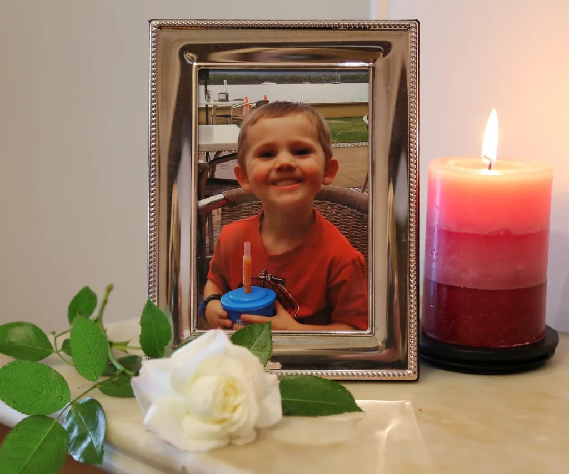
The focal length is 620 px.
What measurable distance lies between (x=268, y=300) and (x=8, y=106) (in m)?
0.66

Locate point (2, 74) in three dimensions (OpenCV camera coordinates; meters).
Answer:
(-0.43, -0.25, 0.93)

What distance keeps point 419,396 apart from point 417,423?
5cm

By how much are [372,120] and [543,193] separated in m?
0.15

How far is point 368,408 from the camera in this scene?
1.43ft

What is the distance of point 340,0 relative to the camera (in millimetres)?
946

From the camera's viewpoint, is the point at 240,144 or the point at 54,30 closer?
the point at 240,144

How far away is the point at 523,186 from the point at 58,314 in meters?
0.84

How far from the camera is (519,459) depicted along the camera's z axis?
366 millimetres

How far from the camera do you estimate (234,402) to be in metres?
0.35

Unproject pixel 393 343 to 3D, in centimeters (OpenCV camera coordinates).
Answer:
(9, 8, 48)

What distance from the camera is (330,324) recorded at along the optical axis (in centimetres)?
49

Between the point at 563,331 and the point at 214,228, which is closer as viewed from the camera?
the point at 214,228

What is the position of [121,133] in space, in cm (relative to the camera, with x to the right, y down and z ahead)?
(-27, -17, 102)

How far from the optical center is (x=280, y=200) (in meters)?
0.49

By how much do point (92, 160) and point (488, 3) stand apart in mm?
657

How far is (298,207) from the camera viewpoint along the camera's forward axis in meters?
0.49

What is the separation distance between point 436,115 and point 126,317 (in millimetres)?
663

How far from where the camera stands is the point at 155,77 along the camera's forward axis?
488mm

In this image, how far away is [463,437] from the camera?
0.39 metres

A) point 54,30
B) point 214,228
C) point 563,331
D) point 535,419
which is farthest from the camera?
point 54,30

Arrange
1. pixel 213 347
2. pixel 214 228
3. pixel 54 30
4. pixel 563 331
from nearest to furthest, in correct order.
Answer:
1. pixel 213 347
2. pixel 214 228
3. pixel 563 331
4. pixel 54 30
